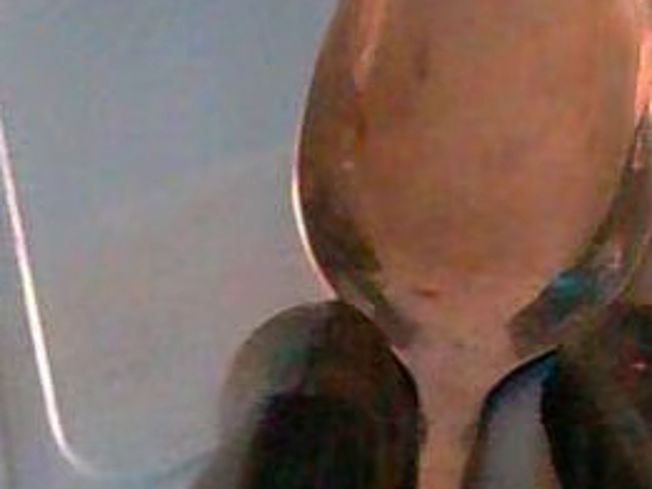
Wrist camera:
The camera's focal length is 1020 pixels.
1. How far from the camera would you say the point at 71,101 is in inches?
Roughly 5.2 in.
2. How far away from the viewer does the point at 61,442 sit in inches?
Roughly 4.0 in.
3. the point at 350,230 vs the point at 63,1, which is further away
The point at 63,1.
4. What's the depth to the point at 28,323 in inches?
Roughly 4.4 in.
5. Say whether the point at 238,440 is located less than 5 in from the camera that shot this. (yes/no)
Yes.
6. What's the z-distance of the point at 286,442 from the camera in inches?
Roughly 3.0 in.
7. Measure the point at 350,230 to the point at 63,1, straight line. Measure in inches.
Roughly 2.3 in.
